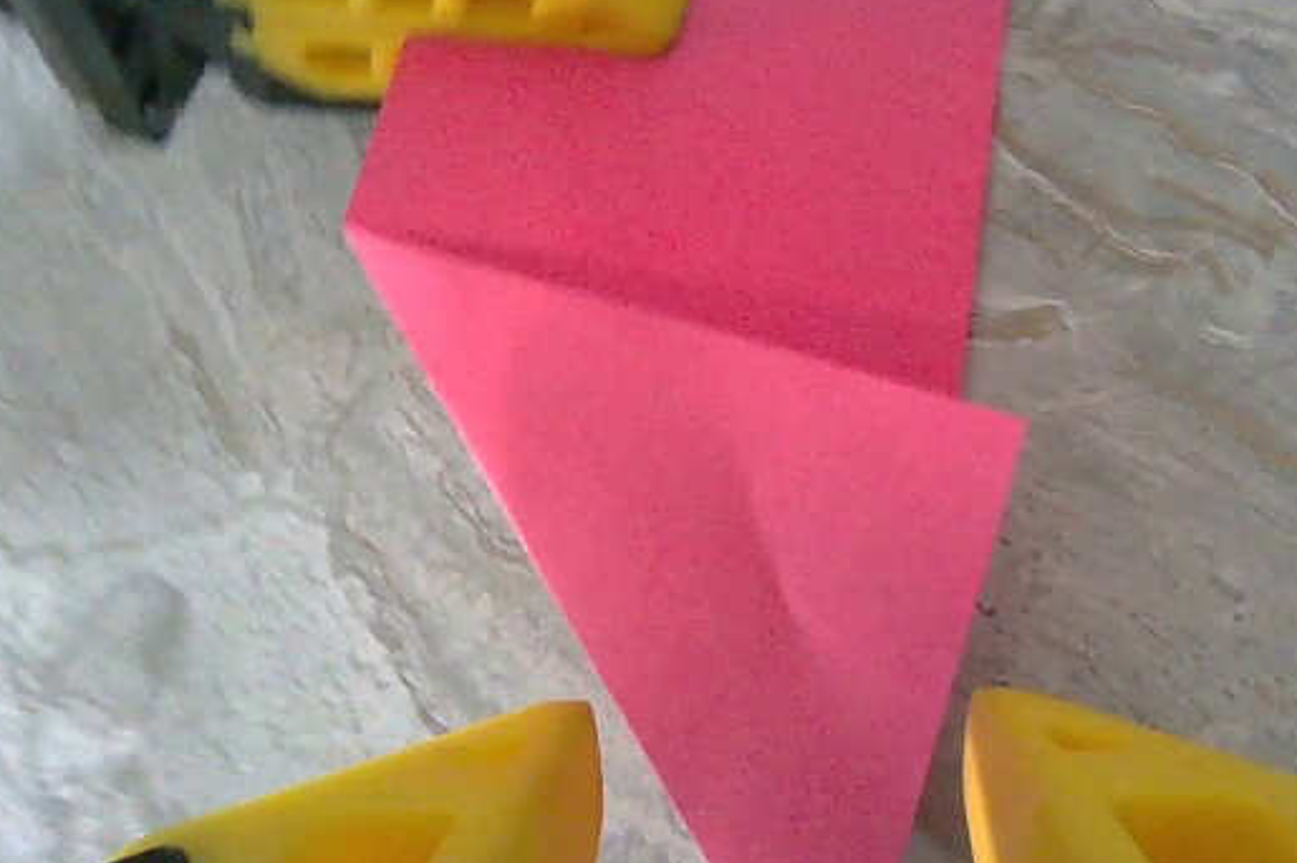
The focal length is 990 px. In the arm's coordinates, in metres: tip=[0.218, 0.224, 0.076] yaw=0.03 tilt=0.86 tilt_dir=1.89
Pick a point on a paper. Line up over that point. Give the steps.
Paper: pixel (677, 281)
Spot straight below the gripper: (881, 746)
Error right in the picture: about -0.026 m
Error up in the picture: about 0.068 m
Picture right, in the arm's axes = (cos(yaw), sin(yaw)) = (cos(0.03), sin(0.03)) = (1.000, 0.030)
Picture up, in the arm's axes = (-sin(yaw), cos(yaw)) = (-0.030, 1.000)
Move = error right * picture right + error up * picture up = -0.026 * (1.000, 0.030) + 0.068 * (-0.030, 1.000) = (-0.028, 0.067) m
Goal = tip + move = (0.218, 0.224) + (-0.028, 0.067) = (0.190, 0.291) m
Distance to move = sqrt((-0.028)^2 + 0.067^2) = 0.073 m
Lined up already (within 0.02 m)? 0.073 >= 0.02, so no
